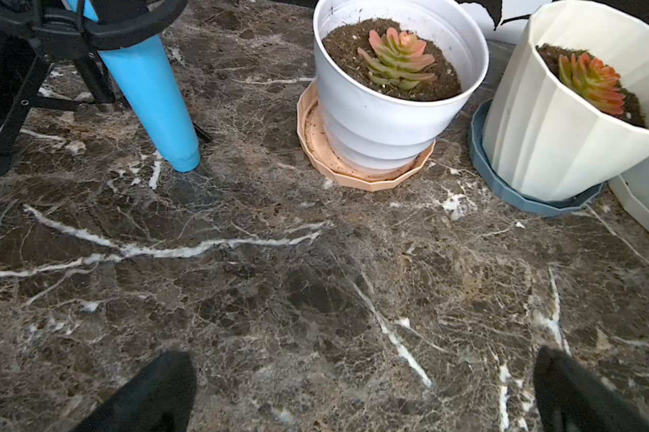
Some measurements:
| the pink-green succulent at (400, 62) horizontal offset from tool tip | Right by 0.030 m |
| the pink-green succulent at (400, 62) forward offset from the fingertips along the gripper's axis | 0.212 m |
